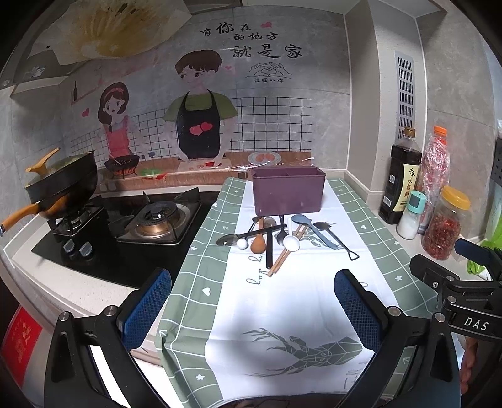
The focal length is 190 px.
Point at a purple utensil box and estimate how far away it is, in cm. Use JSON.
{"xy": [283, 190], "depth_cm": 47.1}
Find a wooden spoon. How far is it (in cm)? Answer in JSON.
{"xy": [259, 245], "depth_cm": 39.0}
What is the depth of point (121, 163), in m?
0.69
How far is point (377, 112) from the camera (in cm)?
39.1
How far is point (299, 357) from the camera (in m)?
0.19
